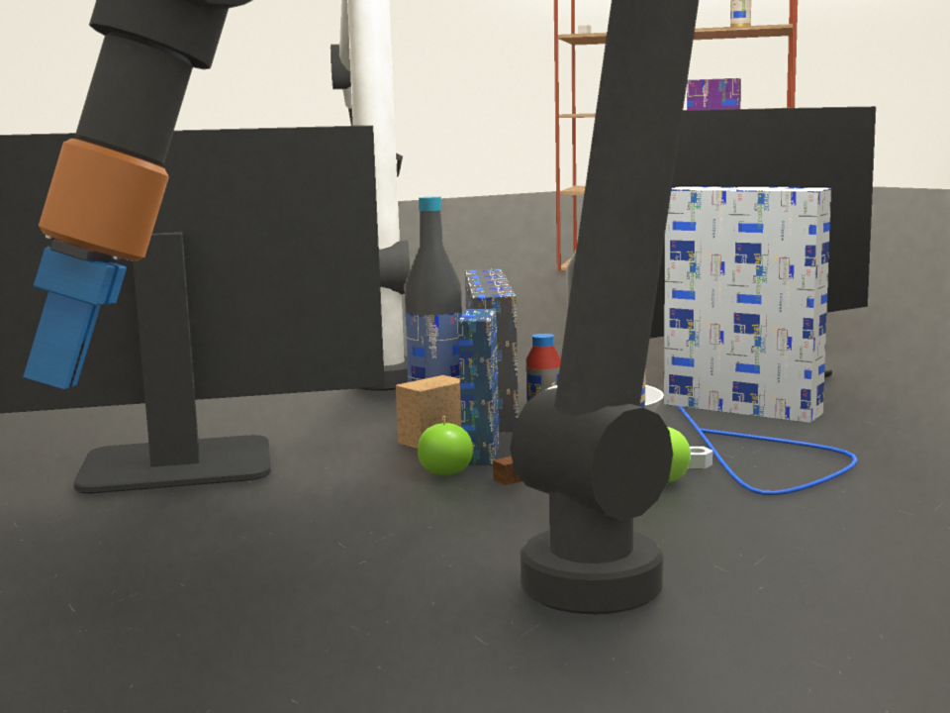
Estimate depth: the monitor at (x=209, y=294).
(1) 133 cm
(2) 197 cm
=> (1) 133 cm
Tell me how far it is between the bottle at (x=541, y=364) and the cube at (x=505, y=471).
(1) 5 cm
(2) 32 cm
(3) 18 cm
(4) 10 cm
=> (2) 32 cm
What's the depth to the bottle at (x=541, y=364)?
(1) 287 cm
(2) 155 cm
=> (2) 155 cm
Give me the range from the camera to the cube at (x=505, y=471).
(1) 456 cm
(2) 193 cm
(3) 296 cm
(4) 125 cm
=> (4) 125 cm
